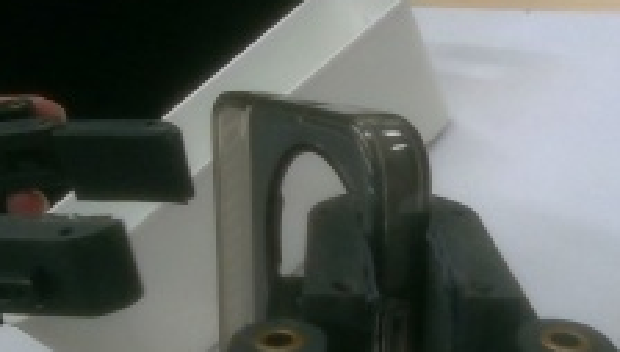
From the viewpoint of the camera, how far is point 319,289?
0.074 m

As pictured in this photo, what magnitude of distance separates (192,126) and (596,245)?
24.7 centimetres

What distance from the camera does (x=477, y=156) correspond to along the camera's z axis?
1.160 feet

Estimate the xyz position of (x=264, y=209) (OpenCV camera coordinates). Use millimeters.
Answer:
(-11, 8, 143)

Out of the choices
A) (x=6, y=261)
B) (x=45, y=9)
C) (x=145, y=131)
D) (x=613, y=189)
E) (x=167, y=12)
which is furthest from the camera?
(x=167, y=12)

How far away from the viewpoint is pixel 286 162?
126 mm

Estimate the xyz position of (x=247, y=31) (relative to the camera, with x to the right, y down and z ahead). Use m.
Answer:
(-0.111, -0.259, 1.106)

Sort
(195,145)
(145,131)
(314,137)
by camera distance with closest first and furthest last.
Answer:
(314,137) < (145,131) < (195,145)

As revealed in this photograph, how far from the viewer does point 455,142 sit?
0.374 meters

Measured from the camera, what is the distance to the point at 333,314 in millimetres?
73

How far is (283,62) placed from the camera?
41.3 cm

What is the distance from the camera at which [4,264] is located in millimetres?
138

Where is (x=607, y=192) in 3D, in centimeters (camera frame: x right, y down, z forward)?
(14.5, 0.8, 28.7)

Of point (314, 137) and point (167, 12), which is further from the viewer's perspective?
point (167, 12)

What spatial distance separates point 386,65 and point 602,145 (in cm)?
12.4

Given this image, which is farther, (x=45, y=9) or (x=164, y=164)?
(x=45, y=9)

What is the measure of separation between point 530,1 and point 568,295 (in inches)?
12.81

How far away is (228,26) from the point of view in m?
1.082

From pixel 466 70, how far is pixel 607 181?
160 millimetres

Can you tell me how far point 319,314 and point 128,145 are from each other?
120 millimetres

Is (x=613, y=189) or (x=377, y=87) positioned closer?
(x=613, y=189)

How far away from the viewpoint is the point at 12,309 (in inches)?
5.61
